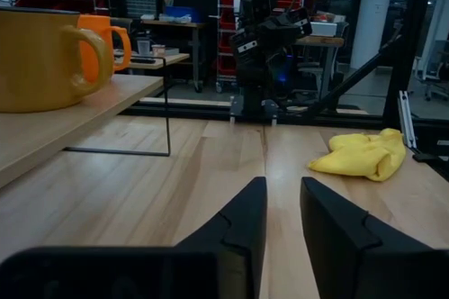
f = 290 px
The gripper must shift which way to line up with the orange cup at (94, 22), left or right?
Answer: left
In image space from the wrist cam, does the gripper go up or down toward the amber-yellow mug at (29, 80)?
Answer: up
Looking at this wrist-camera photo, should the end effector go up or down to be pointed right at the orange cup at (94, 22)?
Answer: up
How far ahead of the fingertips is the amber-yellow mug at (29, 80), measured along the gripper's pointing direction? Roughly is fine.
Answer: 18 centimeters
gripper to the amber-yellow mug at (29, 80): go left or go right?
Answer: left
